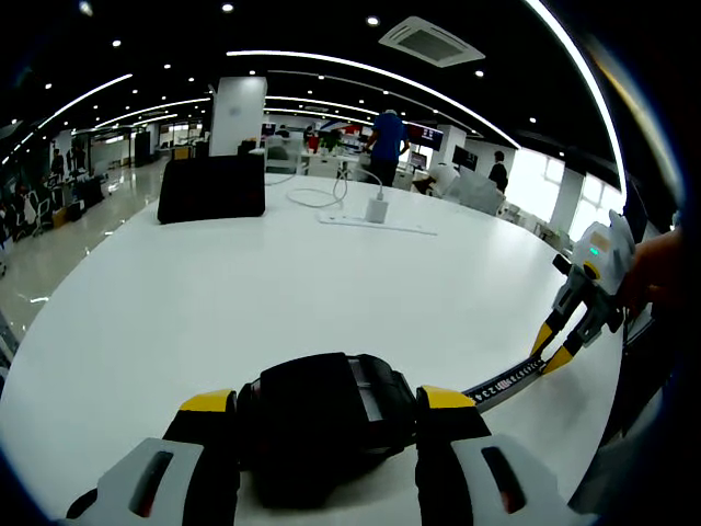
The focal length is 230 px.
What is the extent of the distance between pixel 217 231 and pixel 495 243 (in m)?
0.762

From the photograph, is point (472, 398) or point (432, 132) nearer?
point (472, 398)

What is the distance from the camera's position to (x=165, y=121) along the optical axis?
3.852 m

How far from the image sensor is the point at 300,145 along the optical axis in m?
2.584

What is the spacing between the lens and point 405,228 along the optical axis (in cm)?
50.9

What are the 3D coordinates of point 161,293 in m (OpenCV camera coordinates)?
(-0.193, 0.016, 0.206)

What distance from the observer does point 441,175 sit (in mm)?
2241

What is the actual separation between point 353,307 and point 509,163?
680.4cm

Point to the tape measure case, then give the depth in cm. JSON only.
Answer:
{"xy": [323, 421], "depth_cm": 6.4}

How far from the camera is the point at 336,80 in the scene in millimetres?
3998

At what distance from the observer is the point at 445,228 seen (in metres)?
0.606

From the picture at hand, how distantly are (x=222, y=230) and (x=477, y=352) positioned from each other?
1.339 feet

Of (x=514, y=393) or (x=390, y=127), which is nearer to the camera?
(x=514, y=393)

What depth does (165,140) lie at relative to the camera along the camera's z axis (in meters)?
4.014

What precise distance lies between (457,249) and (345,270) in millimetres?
312

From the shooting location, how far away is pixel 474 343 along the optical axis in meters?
0.222

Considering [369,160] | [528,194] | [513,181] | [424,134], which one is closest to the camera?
[369,160]

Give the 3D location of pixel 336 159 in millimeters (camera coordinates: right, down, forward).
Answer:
(11, -1680, 2998)
